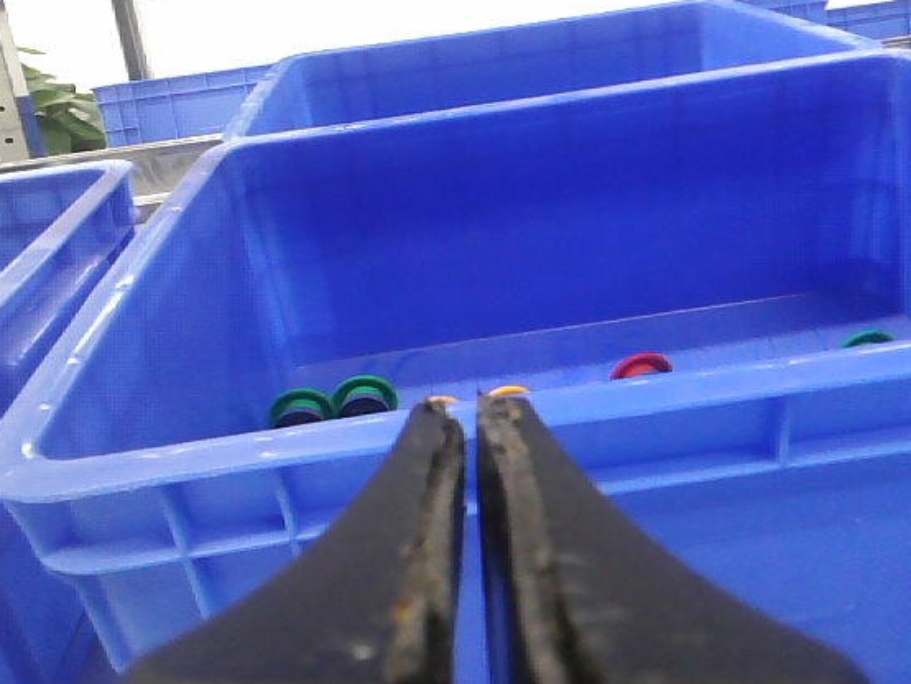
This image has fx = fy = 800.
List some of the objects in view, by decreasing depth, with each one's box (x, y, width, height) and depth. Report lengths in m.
blue plastic bin: [94, 66, 174, 80]; 1.499 m
blue plastic bin: [227, 0, 646, 138]; 0.801 m

